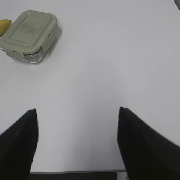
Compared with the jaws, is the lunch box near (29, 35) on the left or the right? left
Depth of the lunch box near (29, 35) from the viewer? 41.8 cm
